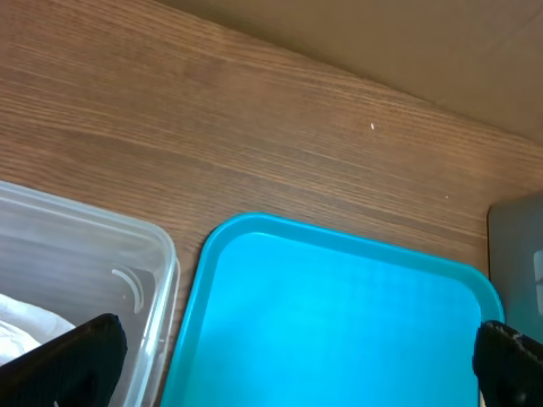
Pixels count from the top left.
Which side of the fingers is the teal tray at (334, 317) on, and how far over? Use centimetres.
Answer:
Probably 3.1 centimeters to the right.
Tell me the distance from the viewpoint to the teal tray. Use centimetres.
Answer:
I'd say 33.2 centimeters.
